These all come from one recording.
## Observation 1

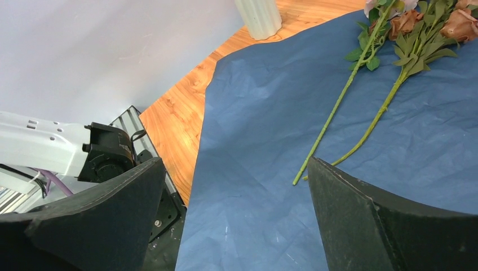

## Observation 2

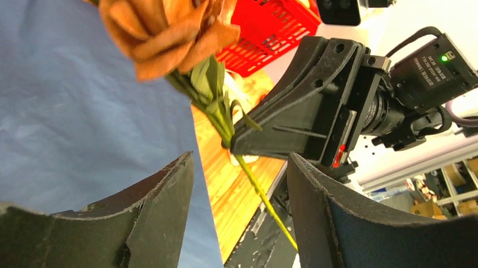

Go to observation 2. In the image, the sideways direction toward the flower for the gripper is left.
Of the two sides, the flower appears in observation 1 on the right.
